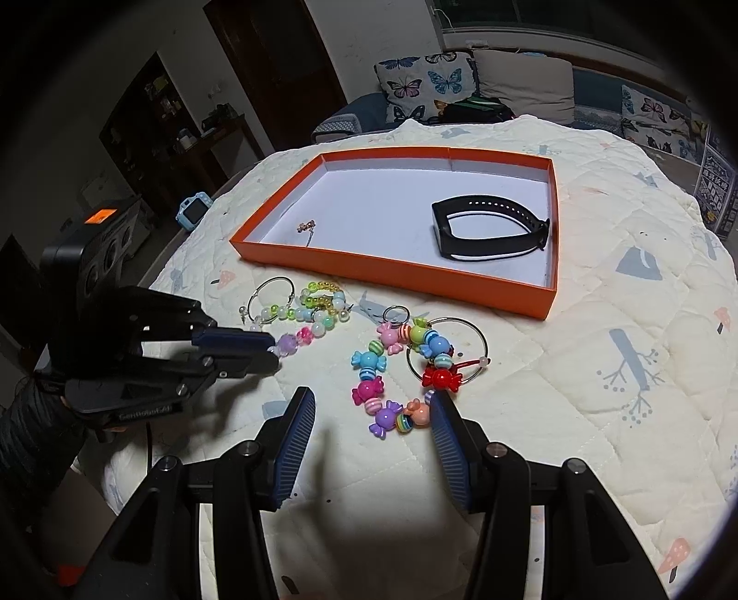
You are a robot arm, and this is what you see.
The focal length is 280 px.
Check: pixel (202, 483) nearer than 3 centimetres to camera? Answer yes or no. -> no
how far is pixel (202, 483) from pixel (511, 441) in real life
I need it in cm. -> About 13 centimetres, straight-line.
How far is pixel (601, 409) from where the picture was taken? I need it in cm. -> I'd say 11 centimetres.
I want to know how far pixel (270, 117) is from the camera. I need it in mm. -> I'd say 1938 millimetres.
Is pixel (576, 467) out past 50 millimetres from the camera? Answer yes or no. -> yes
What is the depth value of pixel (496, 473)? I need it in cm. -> The camera is 7 centimetres from pixel (496, 473).
